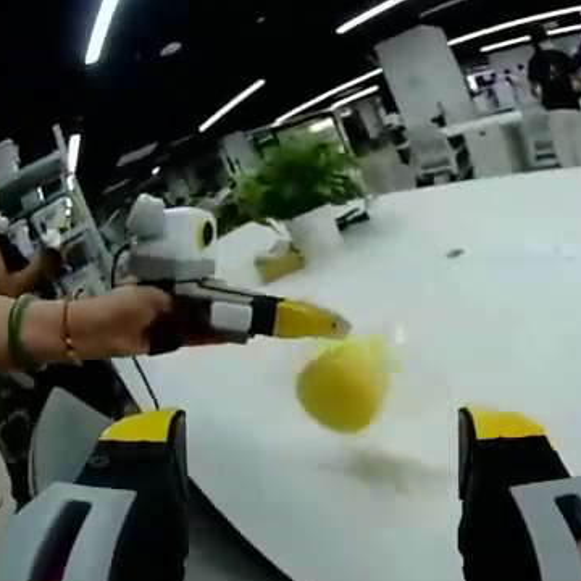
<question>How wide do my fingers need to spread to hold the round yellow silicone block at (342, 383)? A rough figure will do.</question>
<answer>7 cm</answer>
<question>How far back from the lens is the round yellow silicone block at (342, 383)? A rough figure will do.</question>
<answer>27 cm</answer>
